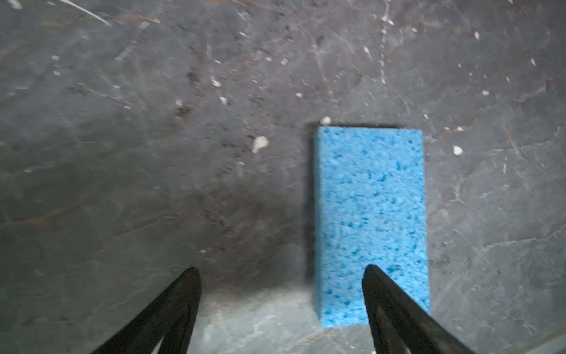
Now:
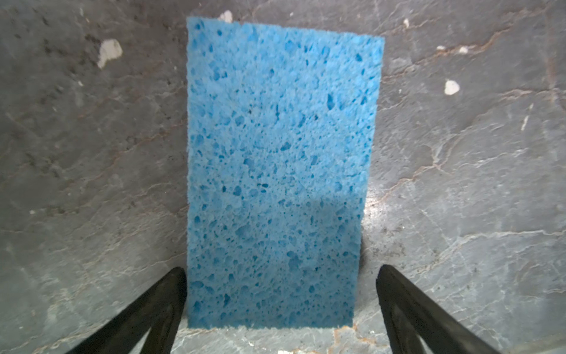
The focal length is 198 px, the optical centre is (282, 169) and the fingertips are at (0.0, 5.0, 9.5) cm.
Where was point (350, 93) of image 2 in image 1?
[408, 160]
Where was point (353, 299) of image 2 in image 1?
[428, 296]
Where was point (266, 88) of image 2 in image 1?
[363, 161]
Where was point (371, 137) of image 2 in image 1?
[423, 184]
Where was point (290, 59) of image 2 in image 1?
[374, 144]
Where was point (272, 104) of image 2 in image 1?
[367, 169]
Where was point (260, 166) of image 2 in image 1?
[362, 207]
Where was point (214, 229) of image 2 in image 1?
[338, 250]
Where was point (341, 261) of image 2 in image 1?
[417, 269]
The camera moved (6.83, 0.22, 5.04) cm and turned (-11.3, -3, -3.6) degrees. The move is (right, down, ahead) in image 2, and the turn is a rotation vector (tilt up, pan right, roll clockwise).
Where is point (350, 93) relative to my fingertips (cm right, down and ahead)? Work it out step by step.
Match in image 1: (408, 160)
Lens distortion: small
Corrected for the turn = (408, 160) rotated by (11.3, 3, 3.6) degrees = (428, 128)
Parallax in x = 428 - 350 = 78 px
Pixels from centre = 428 - 282 = 146 px
Depth = (focal length · move right - pixels from centre · move ahead) / parallax = (198 · 6.83 - 146 · 5.04) / 78 = (1352.34 - 735.84) / 78 = 616.5 / 78 = 7.9 cm
Right of the camera ≈ 2.7 cm
Down from the camera ≈ -2.8 cm
Offset = (right, down, depth) - fingertips = (2.7, -2.8, 7.9) - (0.0, 5.0, 9.5) = (2.7, -7.8, -1.6) cm
If I closed now, would that point be between the fingertips? no
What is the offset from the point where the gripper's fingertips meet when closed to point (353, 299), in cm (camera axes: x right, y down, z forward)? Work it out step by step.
Match in image 1: (428, 296)
Lens distortion: small
Corrected for the turn = (428, 296) rotated by (11.3, 3, 3.6) degrees = (422, 258)
Parallax in x = 422 - 353 = 69 px
Pixels from centre = 422 - 282 = 140 px
Depth = (focal length · move right - pixels from centre · move ahead) / parallax = (198 · 6.83 - 140 · 5.04) / 69 = (1352.34 - 705.6) / 69 = 646.74 / 69 = 9.4 cm
Right of the camera ≈ 3.3 cm
Down from the camera ≈ 5.7 cm
Offset = (right, down, depth) - fingertips = (3.3, 5.7, 9.4) - (0.0, 5.0, 9.5) = (3.3, 0.7, -0.1) cm
If I closed now, would that point be between the fingertips? maybe
